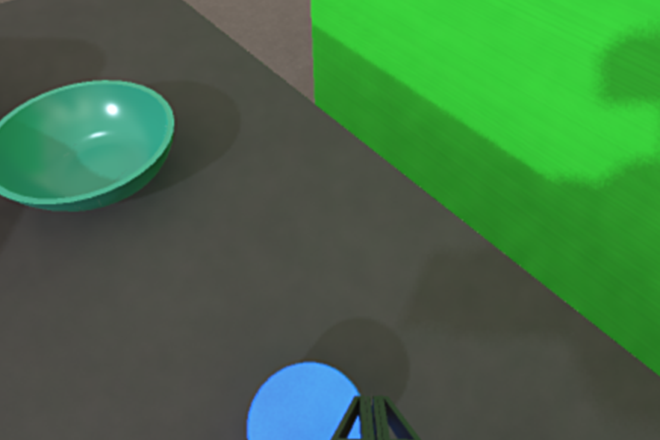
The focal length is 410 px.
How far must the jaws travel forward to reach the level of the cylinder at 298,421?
1.3 cm

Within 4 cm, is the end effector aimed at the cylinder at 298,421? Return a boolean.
true

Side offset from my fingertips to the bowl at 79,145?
left by 15.3 cm

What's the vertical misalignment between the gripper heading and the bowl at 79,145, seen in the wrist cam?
up by 6.5 cm

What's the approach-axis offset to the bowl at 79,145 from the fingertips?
13.2 cm

